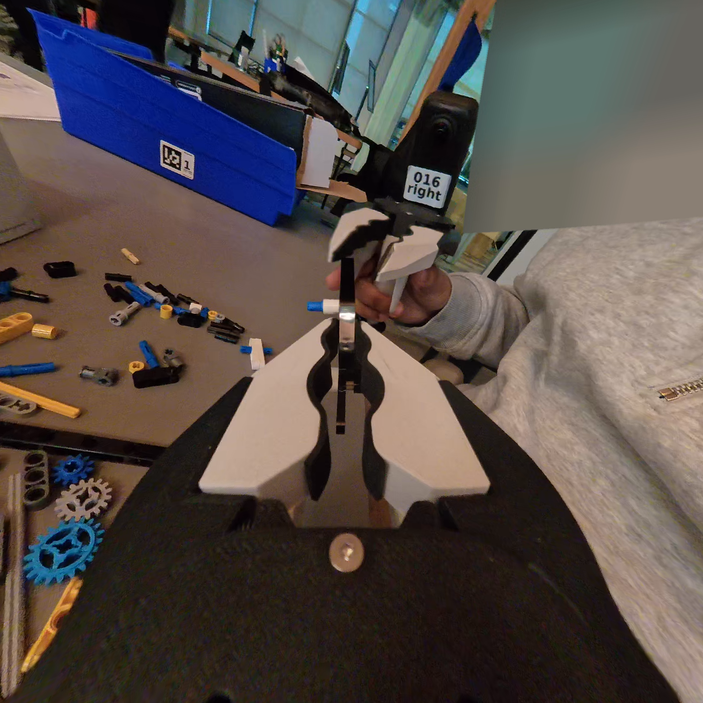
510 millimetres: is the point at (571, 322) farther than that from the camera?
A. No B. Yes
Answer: A. No
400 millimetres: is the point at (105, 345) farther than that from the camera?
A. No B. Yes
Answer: A. No
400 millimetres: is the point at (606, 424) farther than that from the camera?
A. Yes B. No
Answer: B. No
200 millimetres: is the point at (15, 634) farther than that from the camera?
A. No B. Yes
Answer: A. No
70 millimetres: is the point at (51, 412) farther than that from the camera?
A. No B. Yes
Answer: B. Yes
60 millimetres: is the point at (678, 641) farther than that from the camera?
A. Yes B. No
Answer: A. Yes
